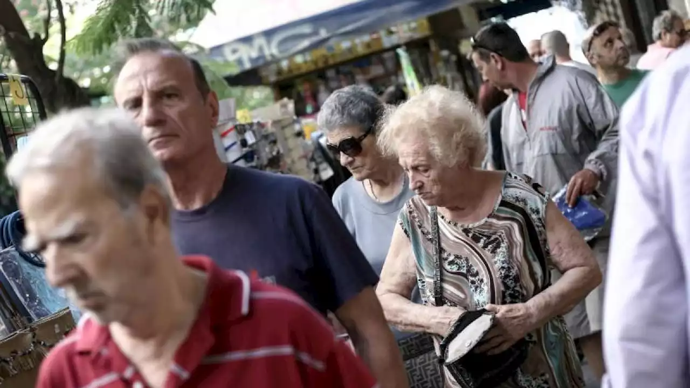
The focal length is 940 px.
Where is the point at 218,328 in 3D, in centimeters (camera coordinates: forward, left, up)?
(176, 24, -25)

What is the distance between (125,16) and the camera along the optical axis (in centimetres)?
540

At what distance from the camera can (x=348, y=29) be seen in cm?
846

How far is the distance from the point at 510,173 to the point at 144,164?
1983 mm

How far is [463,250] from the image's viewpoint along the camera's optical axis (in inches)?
128

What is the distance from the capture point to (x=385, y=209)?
405 centimetres

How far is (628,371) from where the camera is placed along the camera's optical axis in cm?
174

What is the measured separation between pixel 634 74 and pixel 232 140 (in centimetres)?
290

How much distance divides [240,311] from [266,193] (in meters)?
0.70

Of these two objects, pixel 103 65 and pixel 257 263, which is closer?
pixel 257 263

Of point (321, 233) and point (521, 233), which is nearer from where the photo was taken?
point (321, 233)

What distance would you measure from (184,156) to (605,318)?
1162 mm

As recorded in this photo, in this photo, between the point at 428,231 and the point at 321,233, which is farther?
the point at 428,231

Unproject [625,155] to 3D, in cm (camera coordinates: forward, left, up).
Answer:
(165, -49, 7)

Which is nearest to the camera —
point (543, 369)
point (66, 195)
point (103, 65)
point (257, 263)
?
point (66, 195)

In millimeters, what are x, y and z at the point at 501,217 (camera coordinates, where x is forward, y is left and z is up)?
(3244, -539, -81)

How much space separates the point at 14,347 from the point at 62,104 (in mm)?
2065

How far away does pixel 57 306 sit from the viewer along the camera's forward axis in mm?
3377

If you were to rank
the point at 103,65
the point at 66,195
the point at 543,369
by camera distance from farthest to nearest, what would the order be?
the point at 103,65 > the point at 543,369 > the point at 66,195

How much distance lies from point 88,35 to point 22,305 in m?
2.67

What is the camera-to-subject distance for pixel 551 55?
5312 mm

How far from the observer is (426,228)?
11.0 ft

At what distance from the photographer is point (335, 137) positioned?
4.23m
